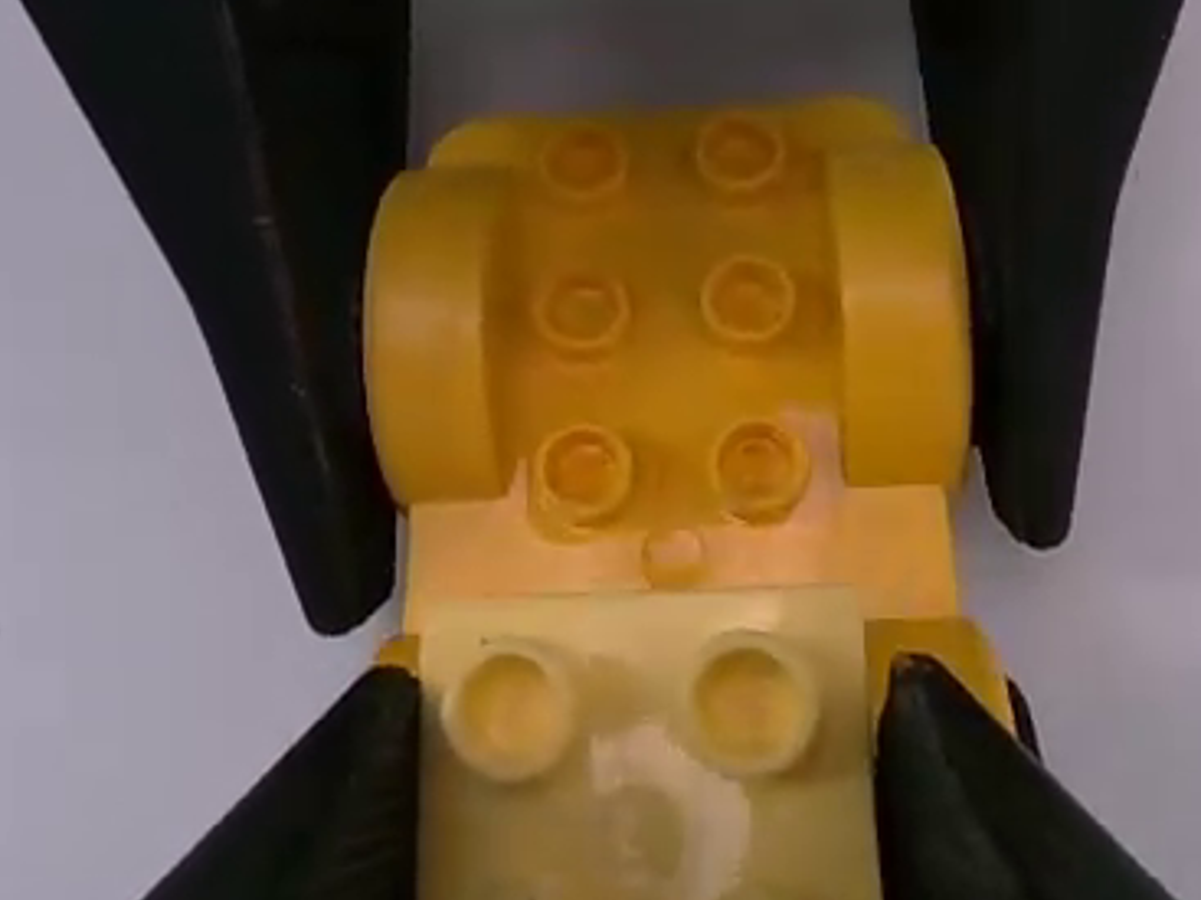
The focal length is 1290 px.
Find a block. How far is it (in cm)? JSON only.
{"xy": [646, 855], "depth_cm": 8.6}
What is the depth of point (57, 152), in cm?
16.5
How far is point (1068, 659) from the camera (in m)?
0.13
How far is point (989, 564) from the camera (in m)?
0.14
